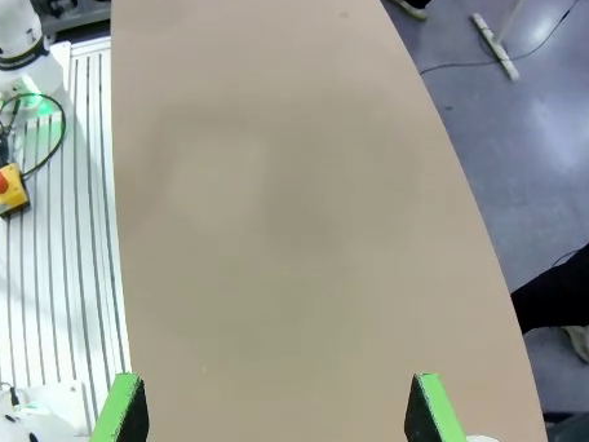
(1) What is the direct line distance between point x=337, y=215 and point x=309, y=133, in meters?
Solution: 0.161 m
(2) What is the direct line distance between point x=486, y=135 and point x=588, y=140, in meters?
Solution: 0.680 m
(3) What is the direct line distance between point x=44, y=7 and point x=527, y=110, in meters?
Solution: 2.434 m
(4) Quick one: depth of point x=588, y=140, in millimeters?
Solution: 2131 mm
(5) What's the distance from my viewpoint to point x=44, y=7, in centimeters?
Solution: 188.1 cm
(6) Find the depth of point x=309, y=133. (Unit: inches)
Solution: 31.6 in
